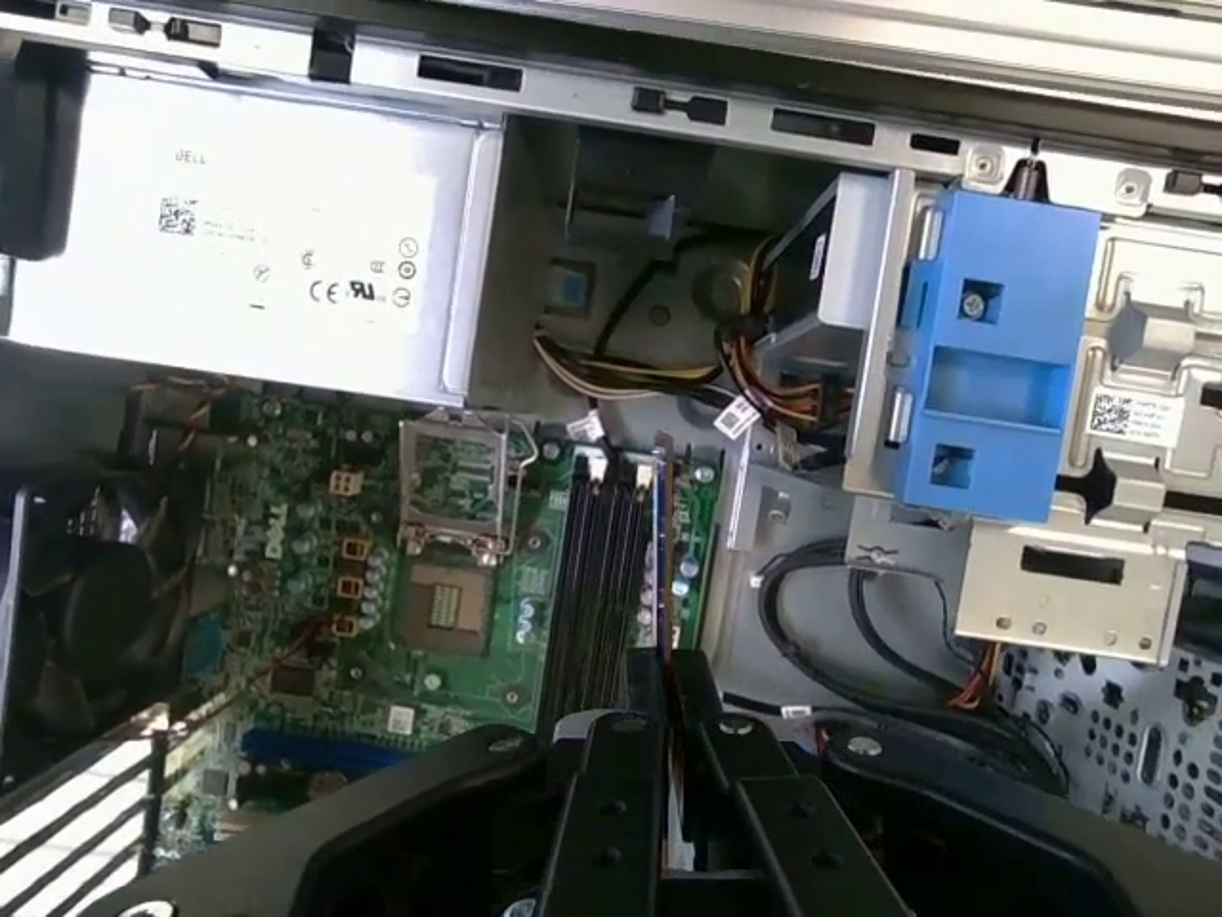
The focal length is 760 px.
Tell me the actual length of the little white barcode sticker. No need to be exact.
~26 millimeters
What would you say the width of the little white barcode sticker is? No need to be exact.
~14 millimeters
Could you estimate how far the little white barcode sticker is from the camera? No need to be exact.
~205 millimeters
